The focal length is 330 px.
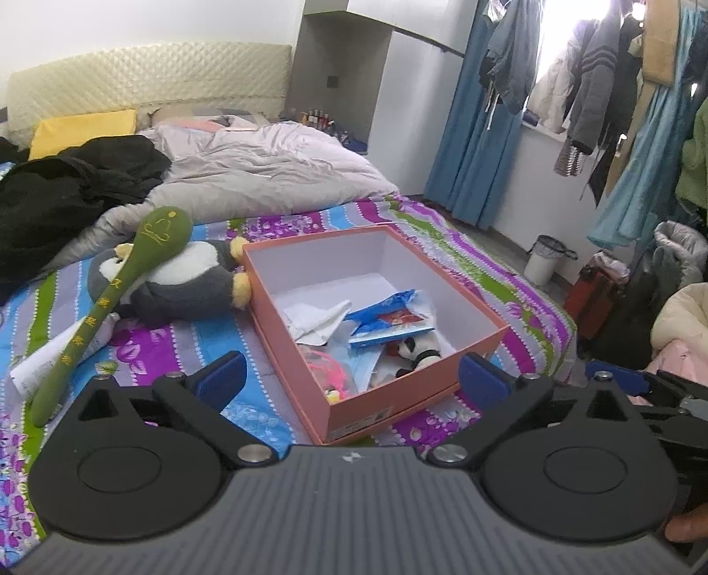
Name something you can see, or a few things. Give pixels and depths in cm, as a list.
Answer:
- green plush spoon (111, 304): 40.3 cm

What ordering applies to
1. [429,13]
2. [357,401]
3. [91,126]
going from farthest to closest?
[429,13]
[91,126]
[357,401]

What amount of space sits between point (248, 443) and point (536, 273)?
227.8 cm

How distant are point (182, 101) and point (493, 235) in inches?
91.94

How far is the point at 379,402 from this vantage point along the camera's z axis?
0.360 metres

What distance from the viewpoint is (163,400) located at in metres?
0.075

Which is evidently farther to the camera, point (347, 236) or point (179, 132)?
point (179, 132)

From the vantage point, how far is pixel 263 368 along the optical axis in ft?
1.560

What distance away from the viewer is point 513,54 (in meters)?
1.096

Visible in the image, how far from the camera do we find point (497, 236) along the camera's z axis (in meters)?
2.368

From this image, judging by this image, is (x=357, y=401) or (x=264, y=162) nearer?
(x=357, y=401)

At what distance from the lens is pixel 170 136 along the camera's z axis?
0.958 metres

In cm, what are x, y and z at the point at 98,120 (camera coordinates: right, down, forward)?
(-134.0, -82.5, 119.7)

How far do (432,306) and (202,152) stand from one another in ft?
3.135

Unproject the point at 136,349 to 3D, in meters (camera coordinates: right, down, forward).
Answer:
(-0.347, 0.114, 0.437)

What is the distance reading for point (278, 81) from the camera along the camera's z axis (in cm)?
180.1

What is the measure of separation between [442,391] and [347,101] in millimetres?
2105

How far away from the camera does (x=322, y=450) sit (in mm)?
60
